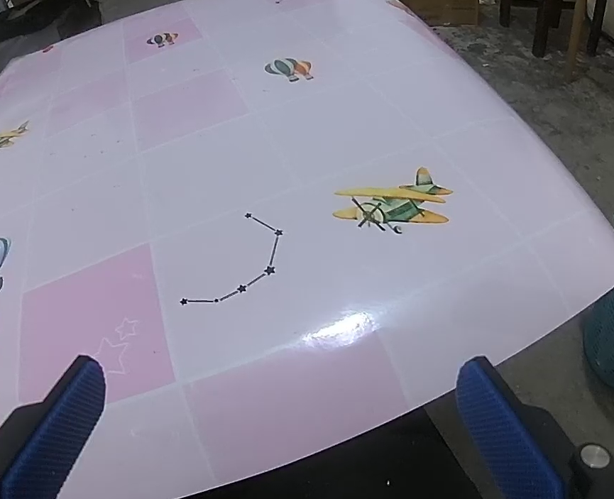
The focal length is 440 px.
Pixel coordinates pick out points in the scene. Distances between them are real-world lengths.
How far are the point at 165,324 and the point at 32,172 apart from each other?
0.239m

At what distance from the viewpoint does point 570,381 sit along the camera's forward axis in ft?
1.996

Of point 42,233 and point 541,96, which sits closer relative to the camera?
point 42,233

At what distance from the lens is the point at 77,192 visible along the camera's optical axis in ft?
1.025

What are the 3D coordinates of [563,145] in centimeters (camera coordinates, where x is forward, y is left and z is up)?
(96.3, -66.4, 26.2)

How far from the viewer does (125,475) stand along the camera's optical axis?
175mm

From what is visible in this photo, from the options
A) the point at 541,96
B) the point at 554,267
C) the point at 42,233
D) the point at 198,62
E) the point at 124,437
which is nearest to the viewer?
the point at 124,437

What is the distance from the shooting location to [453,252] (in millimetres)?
236

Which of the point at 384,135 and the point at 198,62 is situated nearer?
the point at 384,135

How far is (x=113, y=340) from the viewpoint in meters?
0.224

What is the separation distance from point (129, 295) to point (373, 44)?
0.332 m

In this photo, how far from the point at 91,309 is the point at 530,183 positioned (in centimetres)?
29.0

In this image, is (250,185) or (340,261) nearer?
(340,261)

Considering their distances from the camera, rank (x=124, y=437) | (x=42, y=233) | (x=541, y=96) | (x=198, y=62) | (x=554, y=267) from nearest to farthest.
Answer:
(x=124, y=437), (x=554, y=267), (x=42, y=233), (x=198, y=62), (x=541, y=96)

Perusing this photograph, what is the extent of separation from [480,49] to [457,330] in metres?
1.396

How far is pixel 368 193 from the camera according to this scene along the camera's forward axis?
272 mm

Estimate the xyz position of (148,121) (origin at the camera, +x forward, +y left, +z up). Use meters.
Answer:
(0.366, 0.142, 0.117)

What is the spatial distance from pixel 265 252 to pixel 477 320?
0.124m

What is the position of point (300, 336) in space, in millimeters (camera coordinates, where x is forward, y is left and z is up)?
(216, 3, -43)

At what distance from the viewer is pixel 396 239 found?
0.247 meters

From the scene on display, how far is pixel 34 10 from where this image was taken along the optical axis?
958 millimetres

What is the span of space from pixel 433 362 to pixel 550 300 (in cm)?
7.5

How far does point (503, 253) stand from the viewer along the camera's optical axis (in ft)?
0.757
